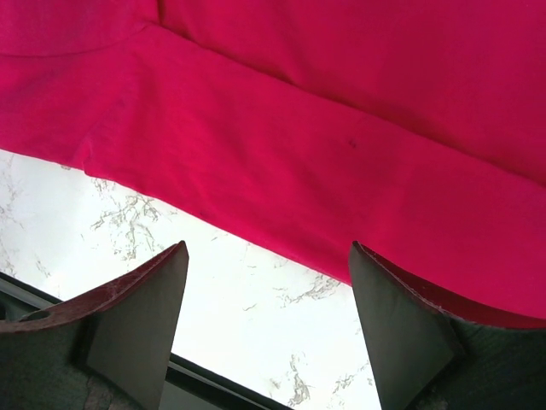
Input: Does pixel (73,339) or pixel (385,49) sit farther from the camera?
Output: pixel (385,49)
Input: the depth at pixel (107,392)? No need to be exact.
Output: 0.08 m
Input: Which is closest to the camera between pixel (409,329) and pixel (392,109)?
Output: pixel (409,329)
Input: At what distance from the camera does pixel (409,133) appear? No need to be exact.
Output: 0.19 m
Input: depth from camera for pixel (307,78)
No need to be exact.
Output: 0.20 m
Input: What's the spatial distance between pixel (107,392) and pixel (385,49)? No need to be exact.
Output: 0.19 m
